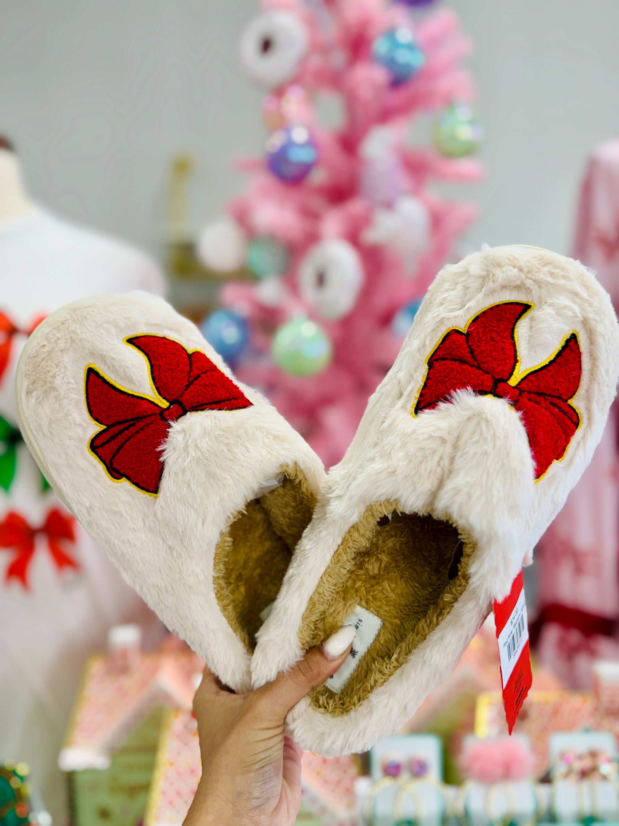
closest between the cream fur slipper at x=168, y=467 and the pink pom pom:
The cream fur slipper.
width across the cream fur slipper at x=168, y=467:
12.6 centimeters.
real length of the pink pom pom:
5.9 centimeters.
